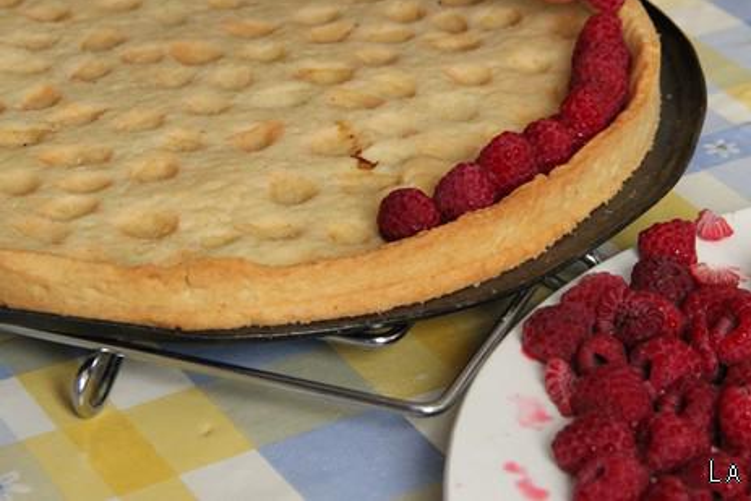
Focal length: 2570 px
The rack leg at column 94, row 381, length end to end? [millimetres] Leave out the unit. 21
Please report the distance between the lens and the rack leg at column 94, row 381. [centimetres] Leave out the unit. 77.3
